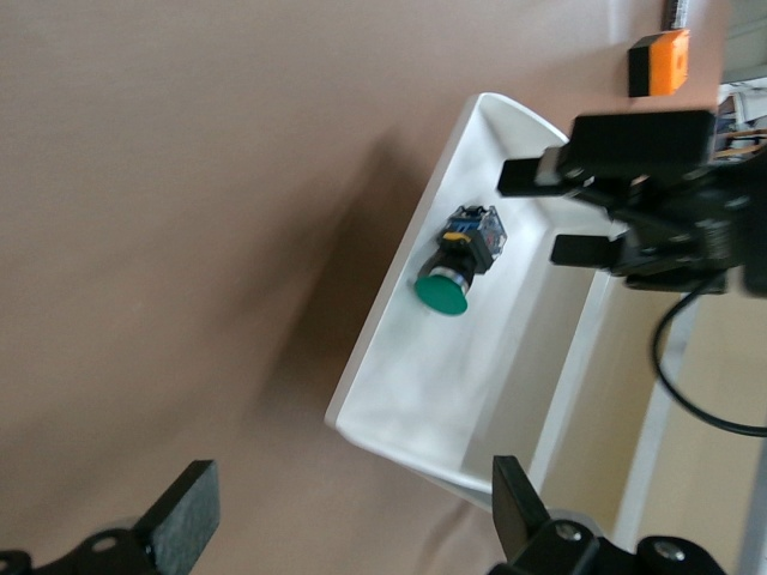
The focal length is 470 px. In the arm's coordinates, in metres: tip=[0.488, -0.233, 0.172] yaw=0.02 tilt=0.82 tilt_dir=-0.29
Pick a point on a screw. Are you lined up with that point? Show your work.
Screw: at (666, 550)
Spot straight below the gripper: (163, 335)
Gap right in the image ≈ 0.003 m
Gap up in the image ≈ 0.029 m, ignoring height (the point only appears below the landing spot because of the viewpoint)
Image right, in the arm's axes = (cos(yaw), sin(yaw)) = (cos(0.02), sin(0.02)) = (1.000, 0.020)
Image up, in the arm's axes = (-sin(yaw), cos(yaw)) = (-0.020, 1.000)
Move = gap right · image right + gap up · image up = 0.003 · (1.000, 0.020) + 0.029 · (-0.020, 1.000) = (0.002, 0.029) m
New position = tip + move = (0.488, -0.233) + (0.002, 0.029) = (0.490, -0.204) m
Length of the move = √(0.002² + 0.029²) = 0.029 m
Lined up (within 0.02 m)? 0.029 ≥ 0.02, so no
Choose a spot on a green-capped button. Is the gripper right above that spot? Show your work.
Green-capped button: at (438, 292)
Spot straight below the gripper: (163, 335)
Gap right in the image ≈ 0.146 m
Gap up in the image ≈ 0.012 m
Image right, in the arm's axes = (cos(yaw), sin(yaw)) = (cos(0.02), sin(0.02)) = (1.000, 0.020)
Image up, in the arm's axes = (-sin(yaw), cos(yaw)) = (-0.020, 1.000)
Move = gap right · image right + gap up · image up = 0.146 · (1.000, 0.020) + 0.012 · (-0.020, 1.000) = (0.146, 0.015) m
New position = tip + move = (0.488, -0.233) + (0.146, 0.015) = (0.634, -0.218) m
Length of the move = √(0.146² + 0.015²) = 0.147 m
Lined up (within 0.02 m)? 0.147 ≥ 0.02, so no
